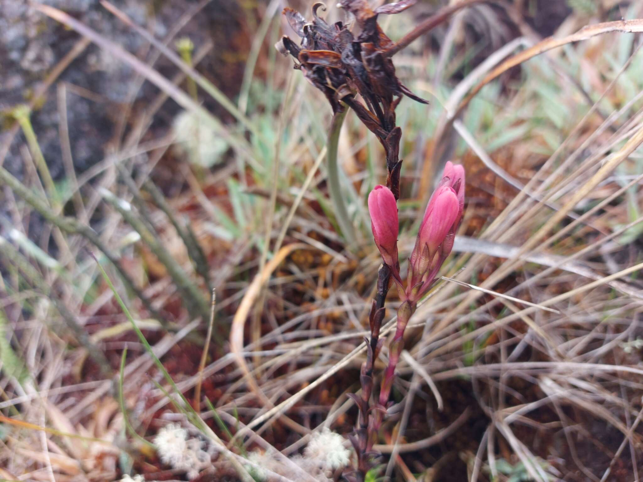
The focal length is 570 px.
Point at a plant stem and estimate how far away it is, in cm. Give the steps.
Position in the image: (335, 179)
Endpoints: (332, 117), (349, 244)
Size in the image = sqrt((349 - 332)**2 + (244 - 117)**2) = 128 px
True size ~ 5.2 cm
Depth = focal length * true size / size in the image = 570 * 5.2 / 128 = 23.2 cm
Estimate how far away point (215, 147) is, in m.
0.344
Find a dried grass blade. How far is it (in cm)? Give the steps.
Position in the image: (499, 294)
Endpoints: (442, 277), (559, 312)
Size in the image = sqrt((559 - 442)**2 + (312 - 277)**2) = 122 px
True size ~ 3.7 cm
Depth = focal length * true size / size in the image = 570 * 3.7 / 122 = 17.3 cm
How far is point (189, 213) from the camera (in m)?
0.331
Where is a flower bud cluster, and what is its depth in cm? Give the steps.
Position in the image: (427, 232)
Endpoints: (397, 281), (451, 163)
Size in the image = sqrt((451 - 397)**2 + (281 - 163)**2) = 130 px
True size ~ 3.3 cm
Depth = focal length * true size / size in the image = 570 * 3.3 / 130 = 14.5 cm
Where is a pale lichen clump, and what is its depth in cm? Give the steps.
Position in the image: (198, 139)
Endpoints: (177, 115), (220, 161)
Size in the image = sqrt((220 - 177)**2 + (161 - 115)**2) = 63 px
True size ~ 3.8 cm
Depth = focal length * true size / size in the image = 570 * 3.8 / 63 = 34.4 cm
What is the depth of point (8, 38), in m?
0.283
